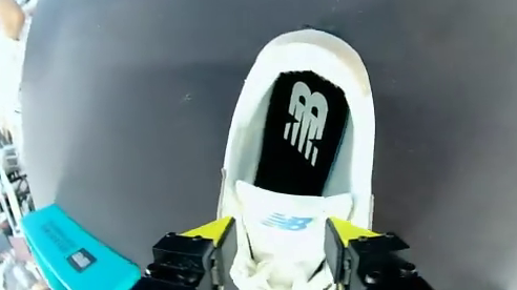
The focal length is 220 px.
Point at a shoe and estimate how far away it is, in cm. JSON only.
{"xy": [301, 138], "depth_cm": 16.7}
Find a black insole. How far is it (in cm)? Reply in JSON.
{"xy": [308, 111], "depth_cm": 16.2}
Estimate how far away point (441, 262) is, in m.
0.203
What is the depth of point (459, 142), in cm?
18.4
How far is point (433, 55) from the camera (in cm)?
17.7
